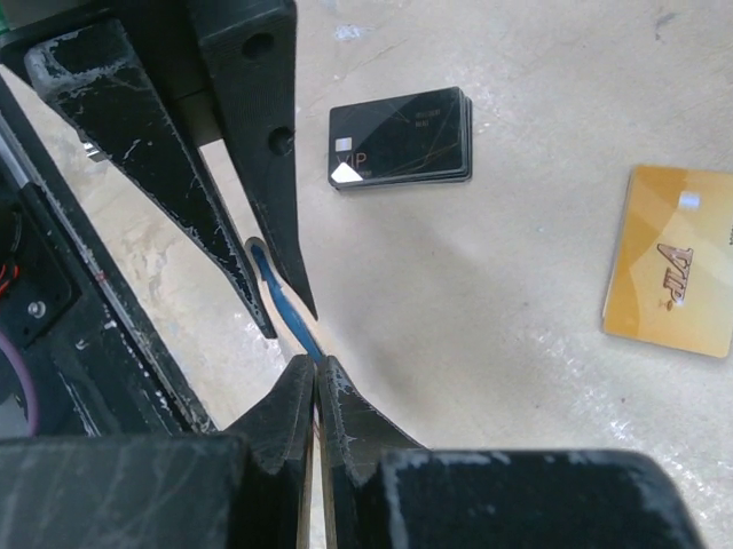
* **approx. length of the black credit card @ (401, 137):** 9.0 centimetres
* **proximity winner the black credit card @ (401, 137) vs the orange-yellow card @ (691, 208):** The orange-yellow card
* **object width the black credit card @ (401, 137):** 5.7 centimetres
